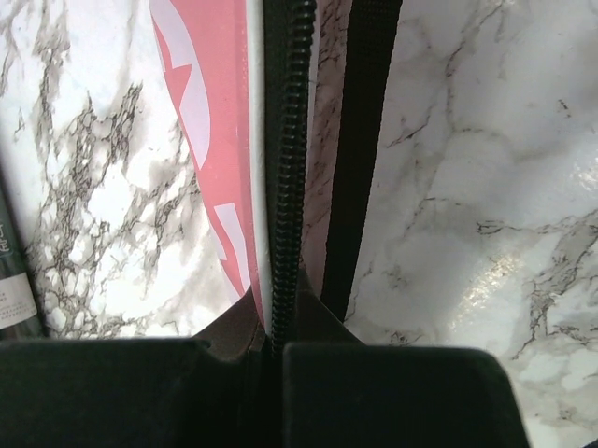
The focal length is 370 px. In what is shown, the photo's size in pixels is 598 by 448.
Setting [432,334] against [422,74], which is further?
[432,334]

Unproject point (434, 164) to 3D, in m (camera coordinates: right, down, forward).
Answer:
(0.077, -0.037, 0.209)

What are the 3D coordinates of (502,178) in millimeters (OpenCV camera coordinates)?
(109, -27, 198)

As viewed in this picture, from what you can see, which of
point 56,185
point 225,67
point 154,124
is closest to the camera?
point 225,67

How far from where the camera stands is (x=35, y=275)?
0.374m

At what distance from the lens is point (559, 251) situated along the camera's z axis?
7.65 inches

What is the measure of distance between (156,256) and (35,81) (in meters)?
0.190

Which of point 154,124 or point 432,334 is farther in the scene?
point 154,124

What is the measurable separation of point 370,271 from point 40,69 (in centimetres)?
32.7

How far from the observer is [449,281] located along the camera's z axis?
8.63 inches

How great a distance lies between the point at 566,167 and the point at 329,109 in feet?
0.434

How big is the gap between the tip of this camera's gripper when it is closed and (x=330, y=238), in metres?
0.089

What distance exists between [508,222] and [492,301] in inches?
1.85

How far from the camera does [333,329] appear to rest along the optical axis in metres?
0.086

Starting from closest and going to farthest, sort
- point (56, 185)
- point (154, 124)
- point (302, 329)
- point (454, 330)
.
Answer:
1. point (302, 329)
2. point (454, 330)
3. point (154, 124)
4. point (56, 185)

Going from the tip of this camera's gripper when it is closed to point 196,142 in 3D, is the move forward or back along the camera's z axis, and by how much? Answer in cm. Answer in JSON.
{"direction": "forward", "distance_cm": 1.9}

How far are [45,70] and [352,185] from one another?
0.288 meters

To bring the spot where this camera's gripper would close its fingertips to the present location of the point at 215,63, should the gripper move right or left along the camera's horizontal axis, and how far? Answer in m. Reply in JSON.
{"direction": "left", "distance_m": 0.026}

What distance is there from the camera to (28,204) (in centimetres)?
35.6

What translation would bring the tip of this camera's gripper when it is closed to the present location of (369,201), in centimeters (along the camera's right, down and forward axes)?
(4.9, -3.6, 7.9)

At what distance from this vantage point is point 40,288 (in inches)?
14.77

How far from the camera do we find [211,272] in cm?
28.6

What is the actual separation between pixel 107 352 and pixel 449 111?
210 mm

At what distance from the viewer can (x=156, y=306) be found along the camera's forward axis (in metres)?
0.316

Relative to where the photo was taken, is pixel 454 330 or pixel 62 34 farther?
pixel 62 34

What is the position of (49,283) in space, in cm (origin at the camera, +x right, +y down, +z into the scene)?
(-25.7, 5.6, 36.8)

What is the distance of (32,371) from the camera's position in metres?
0.032
